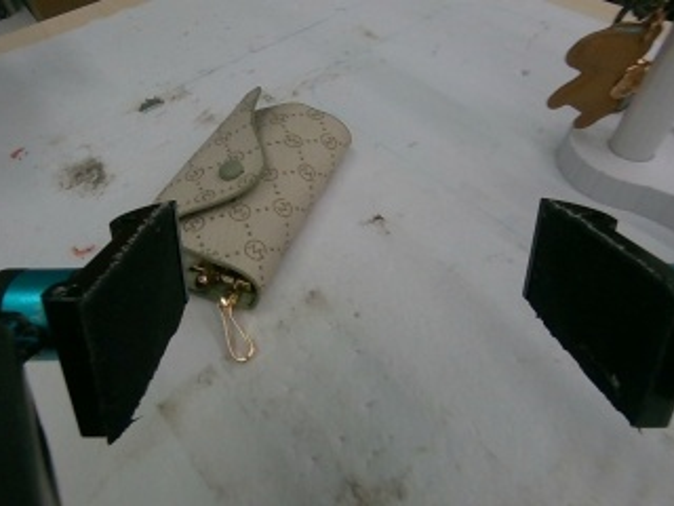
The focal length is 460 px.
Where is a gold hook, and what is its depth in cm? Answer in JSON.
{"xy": [228, 300], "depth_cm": 18.0}
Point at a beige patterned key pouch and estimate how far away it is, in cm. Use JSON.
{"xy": [247, 186], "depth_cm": 18.5}
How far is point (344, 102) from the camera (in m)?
0.273
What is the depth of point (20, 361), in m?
0.062
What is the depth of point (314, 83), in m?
0.288
